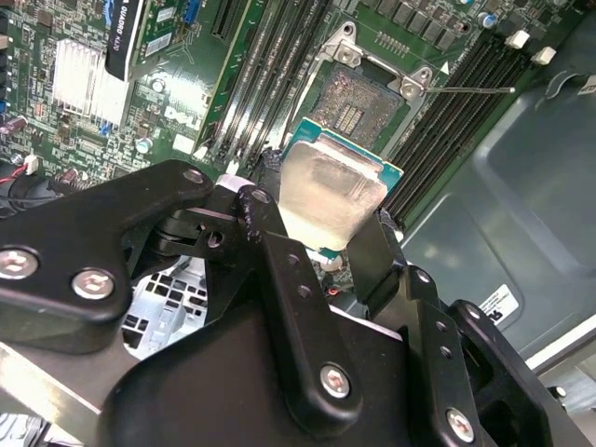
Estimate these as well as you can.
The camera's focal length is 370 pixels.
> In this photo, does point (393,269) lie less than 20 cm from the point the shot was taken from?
Yes
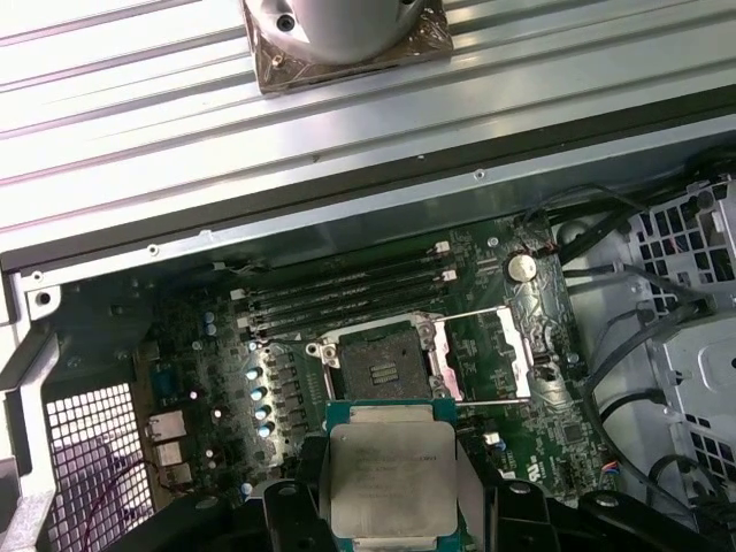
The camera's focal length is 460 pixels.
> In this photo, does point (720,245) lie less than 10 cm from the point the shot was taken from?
No
